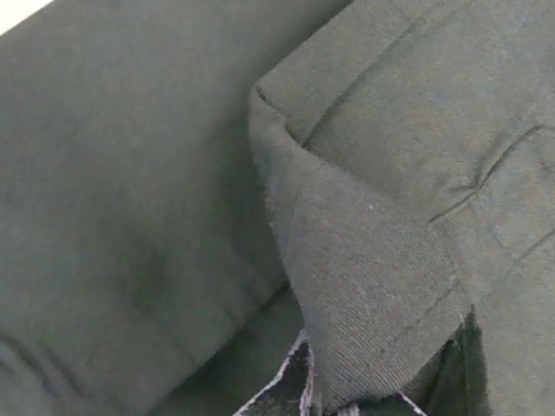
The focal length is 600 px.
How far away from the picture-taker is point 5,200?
16.7 cm

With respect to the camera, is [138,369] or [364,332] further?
[138,369]

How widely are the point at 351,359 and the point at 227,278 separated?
0.084m

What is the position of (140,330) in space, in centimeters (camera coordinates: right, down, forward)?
(-3.9, 3.5, 17.5)

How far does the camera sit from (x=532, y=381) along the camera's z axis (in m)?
0.179

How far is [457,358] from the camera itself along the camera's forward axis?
0.578 ft

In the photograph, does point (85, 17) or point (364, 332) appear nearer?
point (364, 332)

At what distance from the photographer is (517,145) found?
17.5 cm

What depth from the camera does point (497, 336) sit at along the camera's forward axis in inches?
6.94

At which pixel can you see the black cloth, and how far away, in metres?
[370, 281], 0.108 metres

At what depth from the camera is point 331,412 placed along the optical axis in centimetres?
9.4

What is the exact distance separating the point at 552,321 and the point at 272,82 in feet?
0.366

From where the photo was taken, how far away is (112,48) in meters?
0.170

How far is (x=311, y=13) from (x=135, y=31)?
0.049 metres

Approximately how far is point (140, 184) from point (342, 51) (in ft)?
0.223

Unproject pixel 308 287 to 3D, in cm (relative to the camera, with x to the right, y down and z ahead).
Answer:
(0.6, 1.5, 11.1)

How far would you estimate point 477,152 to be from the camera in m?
0.174
